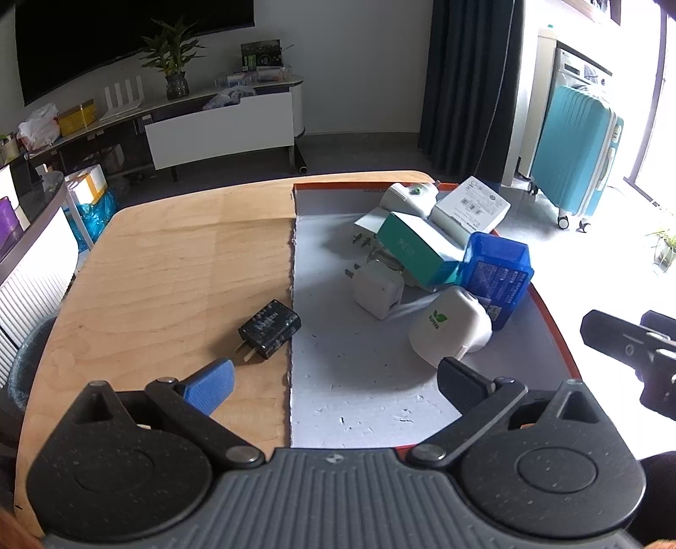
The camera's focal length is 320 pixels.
<question>Is the white carton seen at (471,209) less than 20 inches from the camera?</question>
<answer>Yes</answer>
<question>So how much further back is the wooden table seen at (169,275) than the grey tray seen at (359,393), then? Give it in inches. Number only.</question>
<answer>3.6</answer>
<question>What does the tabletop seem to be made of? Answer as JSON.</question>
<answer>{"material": "wood"}</answer>
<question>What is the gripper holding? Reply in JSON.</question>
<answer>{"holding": null}</answer>
<question>please estimate depth for the teal suitcase seen at (579,156)
Give it in inches. Number only.</question>
<answer>35.7</answer>
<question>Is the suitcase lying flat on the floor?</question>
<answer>No, the suitcase is standing upright.</answer>
